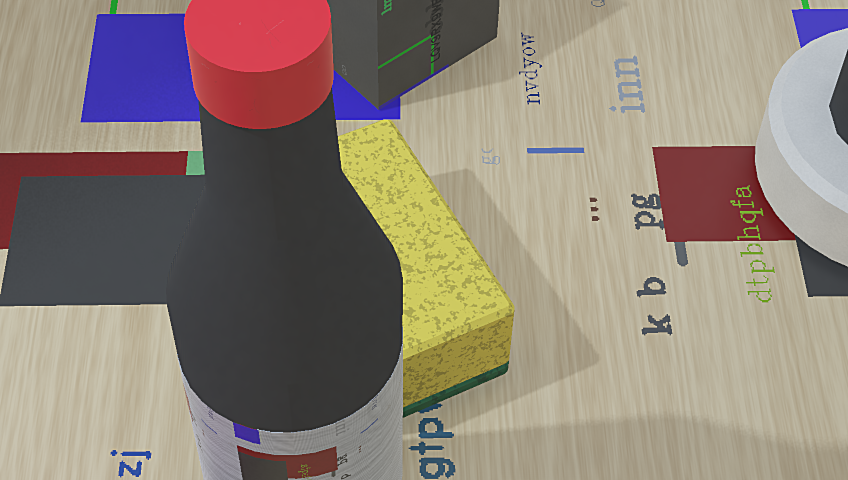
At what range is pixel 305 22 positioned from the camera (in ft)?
1.01

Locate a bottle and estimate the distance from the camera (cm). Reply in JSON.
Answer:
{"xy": [282, 263], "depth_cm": 34.7}

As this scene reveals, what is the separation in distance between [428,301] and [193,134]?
0.15 metres

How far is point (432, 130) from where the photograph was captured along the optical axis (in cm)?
59.9

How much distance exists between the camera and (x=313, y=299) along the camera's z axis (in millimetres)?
354

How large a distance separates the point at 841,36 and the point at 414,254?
7.82 inches

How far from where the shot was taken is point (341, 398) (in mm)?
378

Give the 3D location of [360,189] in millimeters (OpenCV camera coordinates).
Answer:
(-22, -18, 529)

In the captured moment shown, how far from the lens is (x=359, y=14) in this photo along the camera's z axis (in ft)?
1.88

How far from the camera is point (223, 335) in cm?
36.1

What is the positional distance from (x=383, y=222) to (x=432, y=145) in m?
0.08

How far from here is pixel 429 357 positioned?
496 mm

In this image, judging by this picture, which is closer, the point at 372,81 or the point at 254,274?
the point at 254,274

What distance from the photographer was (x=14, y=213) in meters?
0.57

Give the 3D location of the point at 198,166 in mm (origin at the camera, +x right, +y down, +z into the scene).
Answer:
(-88, -29, 587)

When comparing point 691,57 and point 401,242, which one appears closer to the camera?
point 401,242

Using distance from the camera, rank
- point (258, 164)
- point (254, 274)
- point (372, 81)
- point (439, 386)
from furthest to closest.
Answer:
point (372, 81) → point (439, 386) → point (254, 274) → point (258, 164)

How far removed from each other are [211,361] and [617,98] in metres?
0.29
